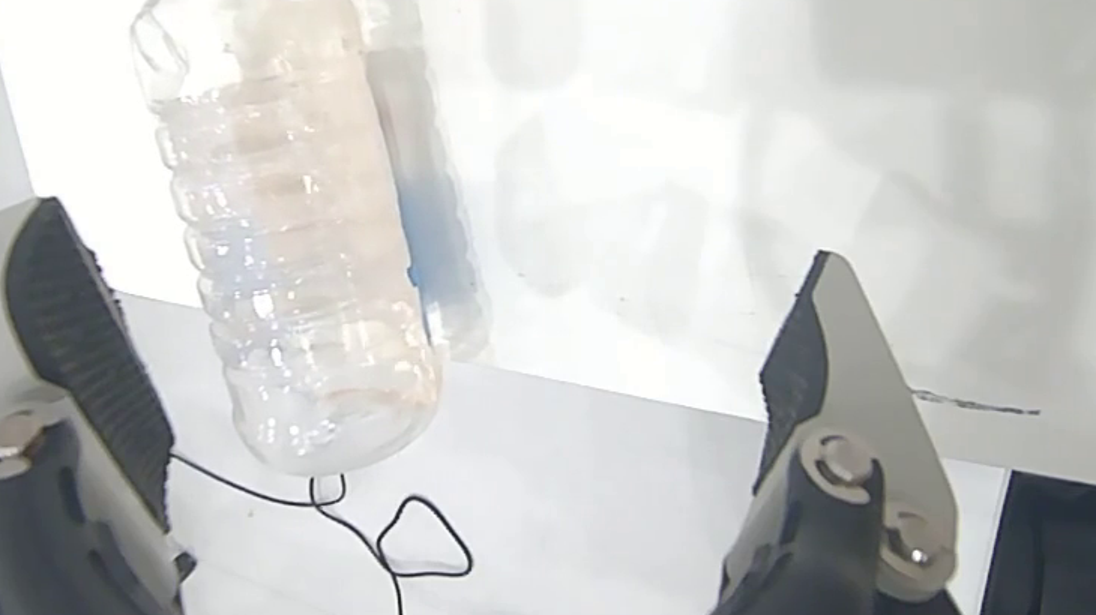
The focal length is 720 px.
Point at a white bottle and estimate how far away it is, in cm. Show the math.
Pixel: (255, 87)
Edges: (171, 172), (378, 123)
Apparent size = √((378 - 171)² + (172 - 123)²) = 213 px
Real size ≈ 6.0 cm
Depth = focal length · real size / apparent size = 720 · 6.0 / 213 = 20.3 cm
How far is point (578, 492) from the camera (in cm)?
103.8
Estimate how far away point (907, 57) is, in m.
0.16
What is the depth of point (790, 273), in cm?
19.1
